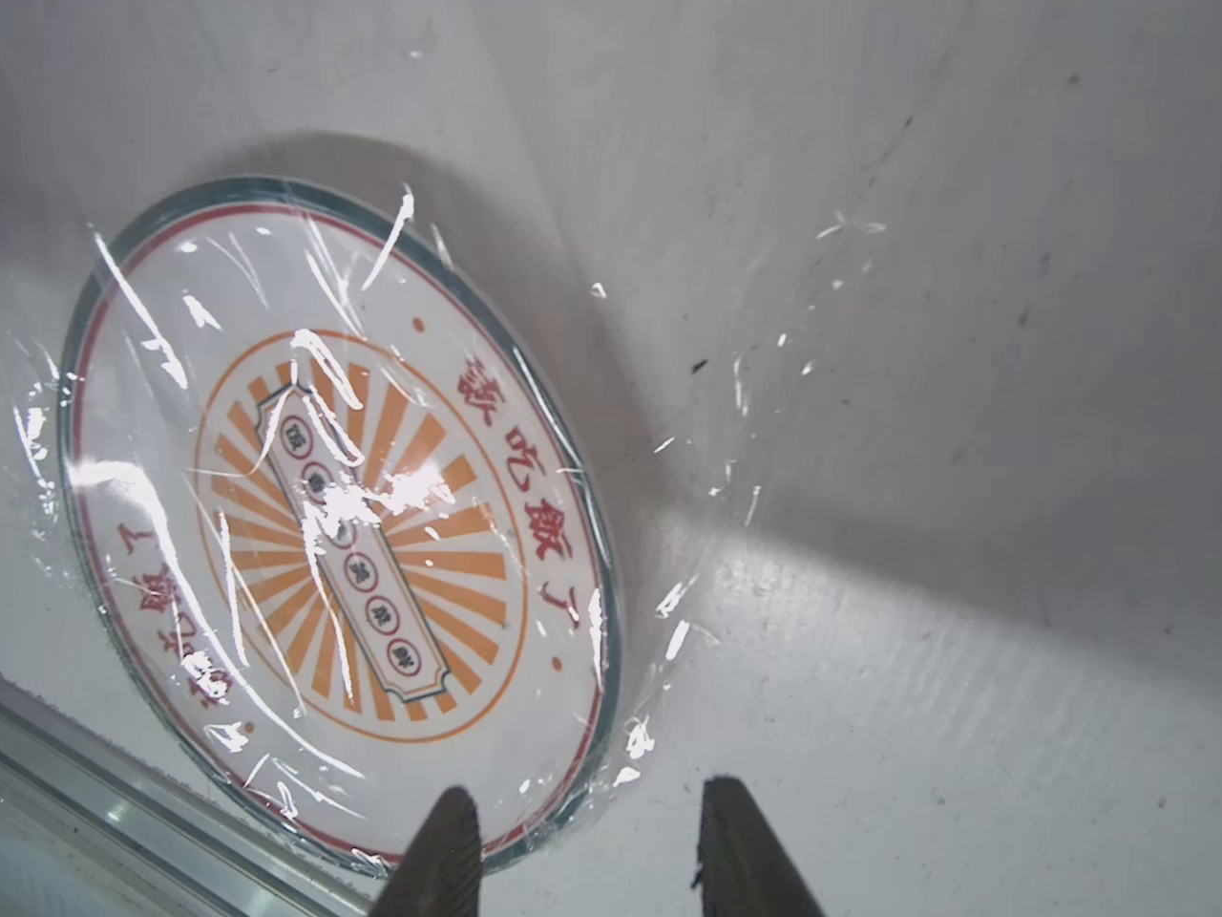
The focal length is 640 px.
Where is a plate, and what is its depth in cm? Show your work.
Pixel: (340, 529)
Edge pixels: (171, 197), (503, 861)
Apparent size = √((503 - 171)² + (861 - 197)²) = 742 px
Actual size ≈ 19.3 cm
Depth = focal length × actual size / apparent size = 640 × 19.3 / 742 = 16.6 cm
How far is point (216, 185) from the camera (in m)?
0.16
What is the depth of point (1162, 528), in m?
0.11
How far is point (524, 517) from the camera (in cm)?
15.0
